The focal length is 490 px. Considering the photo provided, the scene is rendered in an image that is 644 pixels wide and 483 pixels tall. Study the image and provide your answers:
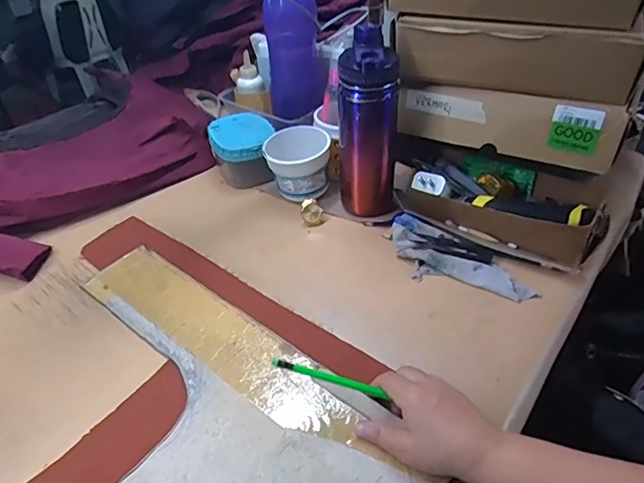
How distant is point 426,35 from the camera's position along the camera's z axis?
576 millimetres

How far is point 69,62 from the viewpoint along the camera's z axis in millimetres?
2374

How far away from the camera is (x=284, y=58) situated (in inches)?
29.11

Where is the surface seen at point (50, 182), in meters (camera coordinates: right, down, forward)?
(-0.377, -0.082, 0.682)

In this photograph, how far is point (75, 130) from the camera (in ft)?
2.665

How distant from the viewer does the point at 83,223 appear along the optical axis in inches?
27.06

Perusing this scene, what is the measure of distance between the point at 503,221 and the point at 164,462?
43.9 centimetres

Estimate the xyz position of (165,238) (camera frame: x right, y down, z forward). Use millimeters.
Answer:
(-208, -4, 651)

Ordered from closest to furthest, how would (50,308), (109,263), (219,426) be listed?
(219,426)
(50,308)
(109,263)

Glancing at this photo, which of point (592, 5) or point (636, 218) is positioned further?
point (636, 218)

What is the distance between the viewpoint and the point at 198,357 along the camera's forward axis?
50.5 centimetres

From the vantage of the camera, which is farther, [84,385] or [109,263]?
[109,263]

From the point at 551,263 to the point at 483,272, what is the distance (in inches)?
2.99

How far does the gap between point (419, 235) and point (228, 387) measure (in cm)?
29.4

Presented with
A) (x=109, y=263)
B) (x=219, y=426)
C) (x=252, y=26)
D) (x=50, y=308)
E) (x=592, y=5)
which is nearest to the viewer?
(x=219, y=426)

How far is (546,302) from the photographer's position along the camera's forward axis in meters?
0.532

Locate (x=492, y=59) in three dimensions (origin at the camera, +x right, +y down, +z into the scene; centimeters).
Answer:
(19.5, -20.9, 56.4)

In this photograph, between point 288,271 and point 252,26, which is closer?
point 288,271

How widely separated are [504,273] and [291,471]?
1.054 ft

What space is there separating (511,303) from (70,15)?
2.498 metres

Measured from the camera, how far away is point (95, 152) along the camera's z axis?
749mm

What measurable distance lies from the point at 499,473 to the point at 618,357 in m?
0.318

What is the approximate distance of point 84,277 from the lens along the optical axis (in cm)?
60.5
